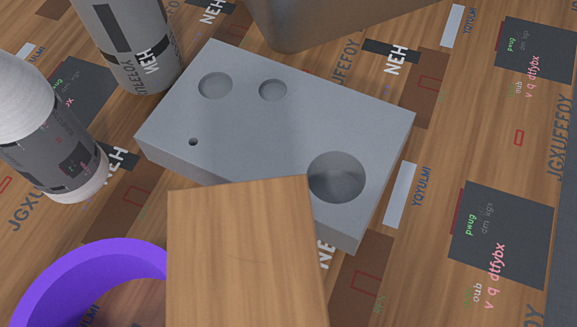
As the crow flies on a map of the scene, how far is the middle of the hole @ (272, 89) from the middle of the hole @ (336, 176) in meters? approximately 0.08 m
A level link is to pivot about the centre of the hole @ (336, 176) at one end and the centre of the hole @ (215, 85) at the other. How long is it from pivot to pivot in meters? approximately 0.11 m
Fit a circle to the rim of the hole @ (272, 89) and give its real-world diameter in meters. approximately 0.02 m
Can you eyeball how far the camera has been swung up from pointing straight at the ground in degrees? approximately 29 degrees
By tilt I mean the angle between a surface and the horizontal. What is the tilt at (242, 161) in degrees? approximately 0 degrees
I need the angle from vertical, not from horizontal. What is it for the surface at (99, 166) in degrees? approximately 1 degree
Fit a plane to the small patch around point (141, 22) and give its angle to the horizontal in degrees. approximately 90 degrees
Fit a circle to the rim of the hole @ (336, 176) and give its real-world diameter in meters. approximately 0.04 m
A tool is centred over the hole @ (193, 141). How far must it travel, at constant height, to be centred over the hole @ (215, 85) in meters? approximately 0.05 m
